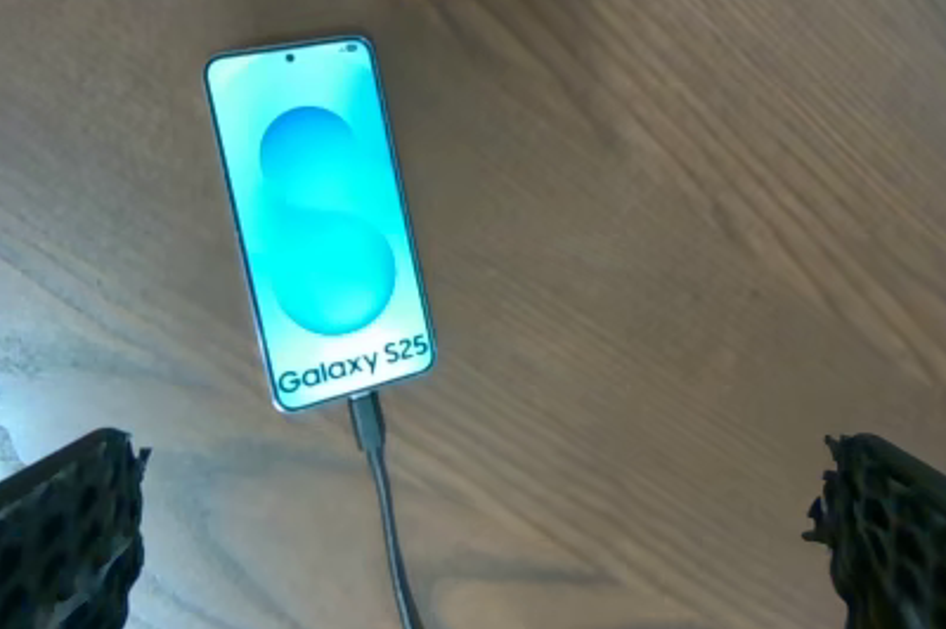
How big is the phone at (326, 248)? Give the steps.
True size ≈ 14.4 cm
Edges: (283, 45), (358, 392)
Size in the image = sqrt((358 - 283)^2 + (392 - 45)^2) = 355 px
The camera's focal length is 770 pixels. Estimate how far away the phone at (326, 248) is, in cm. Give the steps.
Distance from the camera = focal length * true size / size in the image = 770 * 14.4 / 355 = 31.2 cm
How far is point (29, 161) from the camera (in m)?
0.279
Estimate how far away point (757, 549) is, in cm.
41.1
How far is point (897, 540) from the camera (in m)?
0.080
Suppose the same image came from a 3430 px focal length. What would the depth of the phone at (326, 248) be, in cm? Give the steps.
Distance from the camera = focal length * true size / size in the image = 3430 * 14.4 / 355 = 139.1 cm
